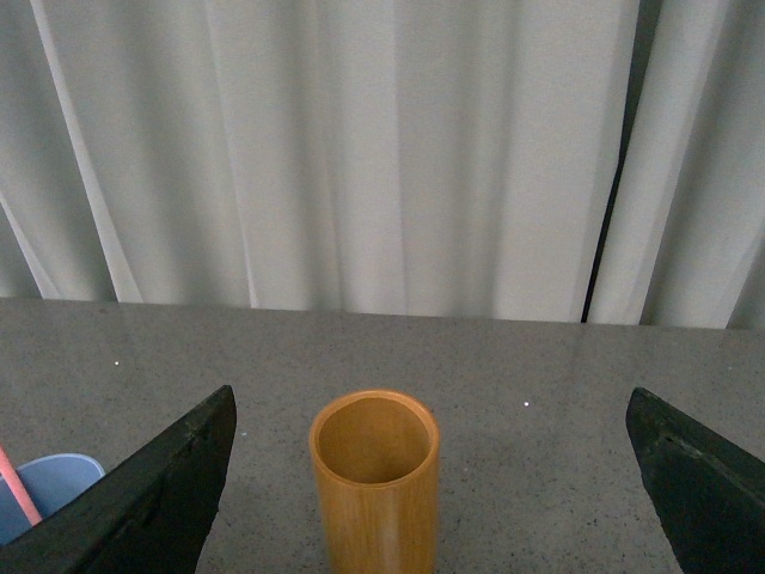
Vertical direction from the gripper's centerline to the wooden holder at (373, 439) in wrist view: Down.
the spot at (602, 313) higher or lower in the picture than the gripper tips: Higher.
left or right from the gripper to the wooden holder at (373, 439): Left.
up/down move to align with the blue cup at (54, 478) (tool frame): Down by 18cm.
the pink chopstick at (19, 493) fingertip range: 30cm.
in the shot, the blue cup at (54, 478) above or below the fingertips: Below.
